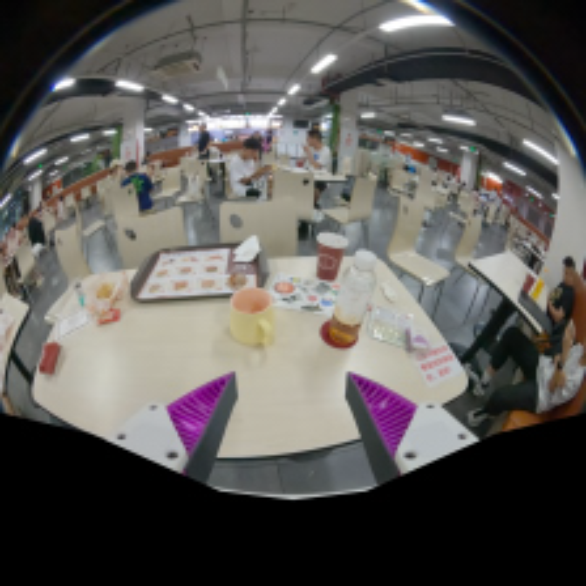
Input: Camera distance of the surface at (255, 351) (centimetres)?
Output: ~45.6 cm
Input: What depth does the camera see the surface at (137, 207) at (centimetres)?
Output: ~179.2 cm
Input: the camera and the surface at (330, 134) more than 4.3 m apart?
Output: Yes
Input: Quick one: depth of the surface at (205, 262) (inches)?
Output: ~27.6 in
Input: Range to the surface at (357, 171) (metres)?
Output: ~6.123 m
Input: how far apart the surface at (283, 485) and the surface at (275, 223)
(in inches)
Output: ~47.0 in
